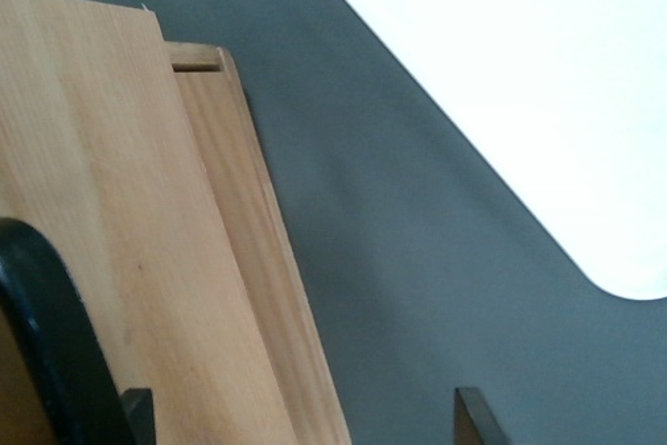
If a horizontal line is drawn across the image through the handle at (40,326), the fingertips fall below it.
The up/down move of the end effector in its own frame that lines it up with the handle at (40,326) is 4.0 centimetres up.
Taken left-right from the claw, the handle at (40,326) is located 4.7 centimetres left.
